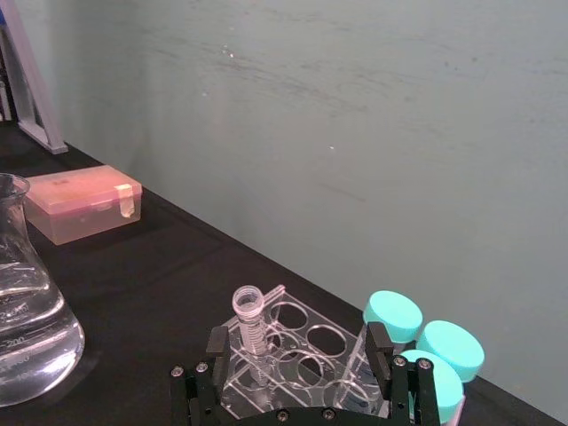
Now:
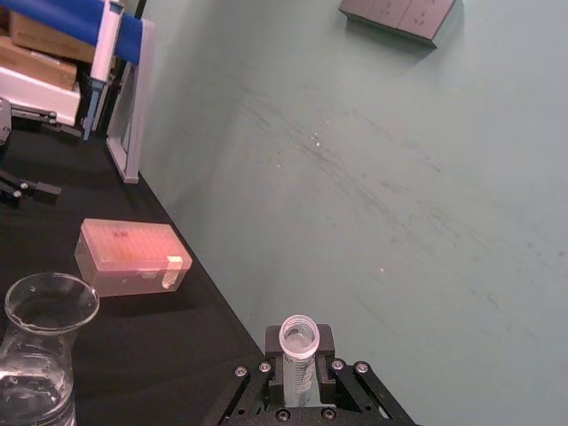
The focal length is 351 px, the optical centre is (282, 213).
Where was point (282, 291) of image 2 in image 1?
[255, 209]
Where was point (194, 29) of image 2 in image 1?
out of view
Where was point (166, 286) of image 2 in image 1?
[127, 215]
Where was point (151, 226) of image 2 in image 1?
[90, 170]
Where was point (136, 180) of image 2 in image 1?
[65, 149]
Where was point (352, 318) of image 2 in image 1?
[323, 203]
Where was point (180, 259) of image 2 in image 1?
[128, 186]
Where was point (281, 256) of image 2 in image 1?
[242, 178]
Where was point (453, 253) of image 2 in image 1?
[386, 102]
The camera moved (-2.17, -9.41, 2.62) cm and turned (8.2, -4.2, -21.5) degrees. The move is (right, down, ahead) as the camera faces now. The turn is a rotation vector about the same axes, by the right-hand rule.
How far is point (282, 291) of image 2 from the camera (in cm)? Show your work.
Match in image 1: (255, 209)
Lens distortion: small
Corrected for the turn = (255, 209) rotated by (-8.2, 4.2, 21.5) degrees = (274, 253)
Parallax in y = 253 − 291 = -38 px
Pixels from centre = 253 − 213 = 40 px
Depth = (focal length × move down − pixels from centre × move ahead) / parallax = (351 × (-9.41) − 40 × 2.62) / (-38) = (-3302.91 − 104.8) / (-38) = -3407.71 / (-38) = 89.7 cm
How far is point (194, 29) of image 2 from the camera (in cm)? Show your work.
Match in image 1: out of view, so can't triangulate
Depth by eye ≈ 123.2 cm
